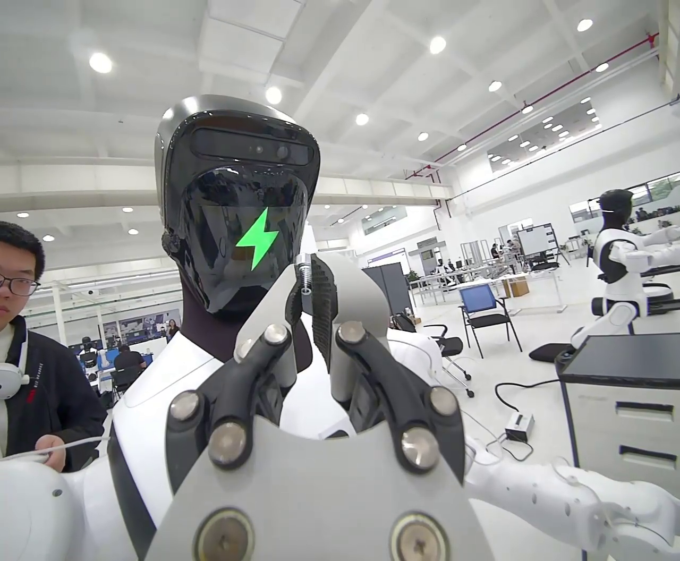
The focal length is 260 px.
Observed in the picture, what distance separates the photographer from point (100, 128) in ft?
12.39

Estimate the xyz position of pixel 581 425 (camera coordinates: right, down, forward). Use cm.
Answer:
(73.0, 44.7, 65.2)

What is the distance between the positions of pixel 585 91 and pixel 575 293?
4.21 m

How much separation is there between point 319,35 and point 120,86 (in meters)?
2.84

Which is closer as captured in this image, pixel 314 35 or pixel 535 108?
pixel 314 35

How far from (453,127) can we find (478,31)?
2182 millimetres

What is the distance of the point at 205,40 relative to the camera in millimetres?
3075

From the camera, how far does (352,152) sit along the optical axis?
577.9 cm

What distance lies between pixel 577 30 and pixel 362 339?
6.71 m

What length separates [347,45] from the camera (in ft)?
11.30

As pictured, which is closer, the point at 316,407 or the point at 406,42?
the point at 316,407

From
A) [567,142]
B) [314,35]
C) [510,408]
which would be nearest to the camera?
[510,408]

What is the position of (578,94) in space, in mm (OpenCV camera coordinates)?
(5223, -3623, 4709)

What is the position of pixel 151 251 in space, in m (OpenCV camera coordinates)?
(-4.074, -0.420, 5.873)

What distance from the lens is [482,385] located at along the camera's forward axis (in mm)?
2472

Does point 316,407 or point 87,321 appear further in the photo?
point 87,321

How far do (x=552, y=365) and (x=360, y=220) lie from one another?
5355 mm

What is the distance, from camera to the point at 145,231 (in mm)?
5787

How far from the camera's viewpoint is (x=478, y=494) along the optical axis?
43.9 cm

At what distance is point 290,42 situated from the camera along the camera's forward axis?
344.8cm

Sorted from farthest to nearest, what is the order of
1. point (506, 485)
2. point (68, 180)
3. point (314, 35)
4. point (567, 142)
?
point (567, 142) → point (68, 180) → point (314, 35) → point (506, 485)

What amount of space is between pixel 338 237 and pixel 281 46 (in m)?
4.29

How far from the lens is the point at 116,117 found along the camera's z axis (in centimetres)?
370.5
